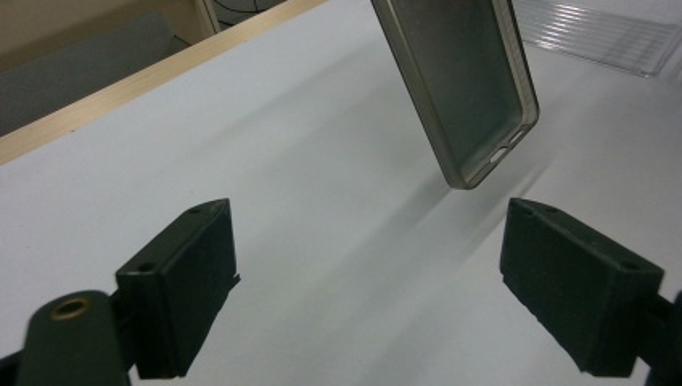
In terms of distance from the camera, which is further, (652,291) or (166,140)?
(166,140)

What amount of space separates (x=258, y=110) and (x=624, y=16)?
0.392 m

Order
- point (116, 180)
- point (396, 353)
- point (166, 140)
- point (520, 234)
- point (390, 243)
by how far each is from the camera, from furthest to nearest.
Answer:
point (166, 140), point (116, 180), point (390, 243), point (396, 353), point (520, 234)

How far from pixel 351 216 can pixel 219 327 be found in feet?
0.331

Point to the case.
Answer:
[460,84]

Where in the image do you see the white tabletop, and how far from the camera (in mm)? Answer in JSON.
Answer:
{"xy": [282, 201], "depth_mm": 241}

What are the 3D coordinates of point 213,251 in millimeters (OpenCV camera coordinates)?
(-30, 14, 81)

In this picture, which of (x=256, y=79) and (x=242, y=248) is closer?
(x=242, y=248)

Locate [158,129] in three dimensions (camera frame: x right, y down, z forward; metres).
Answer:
(-0.162, -0.056, 0.309)

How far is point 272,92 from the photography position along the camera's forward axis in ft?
1.082

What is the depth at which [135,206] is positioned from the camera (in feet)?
0.824

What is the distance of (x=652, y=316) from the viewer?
0.064 m

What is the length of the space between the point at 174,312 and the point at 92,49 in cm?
264.0

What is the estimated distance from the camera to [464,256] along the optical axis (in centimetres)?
20.1

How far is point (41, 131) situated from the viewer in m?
0.365

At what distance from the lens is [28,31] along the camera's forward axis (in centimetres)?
121.9

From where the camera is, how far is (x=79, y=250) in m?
0.230

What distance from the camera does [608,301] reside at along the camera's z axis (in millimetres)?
66

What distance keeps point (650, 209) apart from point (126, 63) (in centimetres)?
231.3
